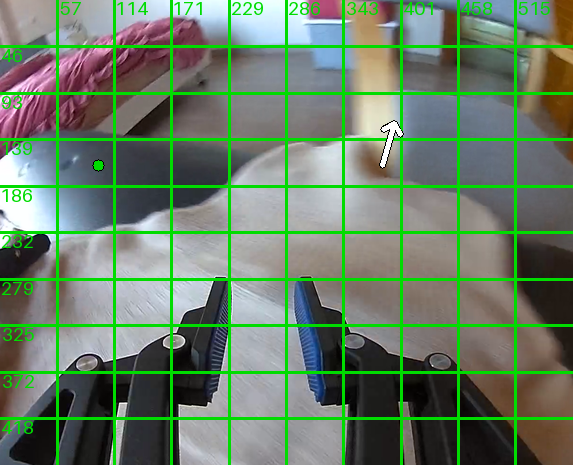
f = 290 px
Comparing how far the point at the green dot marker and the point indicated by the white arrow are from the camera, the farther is the point at the green dot marker.
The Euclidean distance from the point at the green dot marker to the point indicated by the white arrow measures 32.1 centimetres.
